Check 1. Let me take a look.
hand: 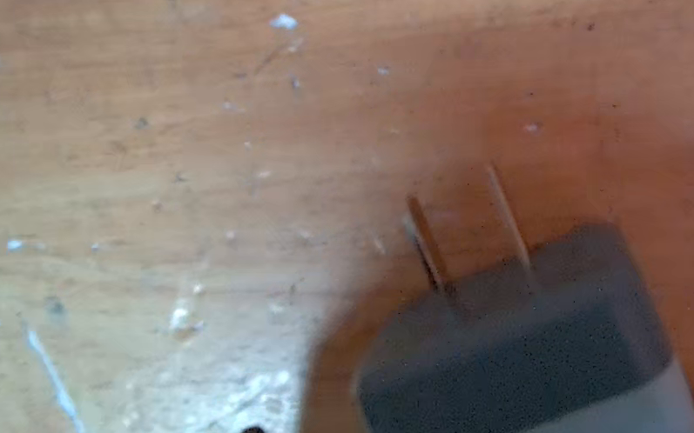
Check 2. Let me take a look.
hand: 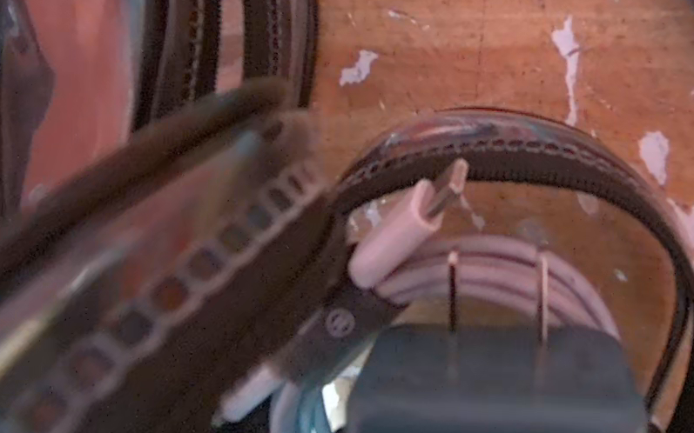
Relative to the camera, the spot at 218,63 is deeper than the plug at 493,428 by 60 millimetres.
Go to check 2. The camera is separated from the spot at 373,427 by 77 millimetres.
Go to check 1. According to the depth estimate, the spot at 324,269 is 110 millimetres from the camera.
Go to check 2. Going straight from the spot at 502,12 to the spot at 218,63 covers 62 millimetres.
